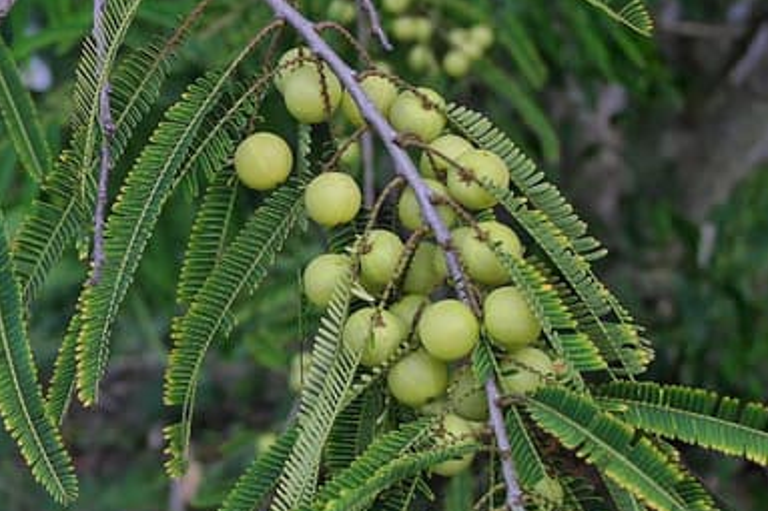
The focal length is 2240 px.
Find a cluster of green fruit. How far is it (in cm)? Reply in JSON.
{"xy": [412, 259], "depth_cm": 90.6}
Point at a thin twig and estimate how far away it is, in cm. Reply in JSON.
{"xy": [103, 93], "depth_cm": 93.6}
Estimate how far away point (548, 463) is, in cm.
87.0
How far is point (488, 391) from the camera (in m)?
0.864
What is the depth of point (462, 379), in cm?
88.4
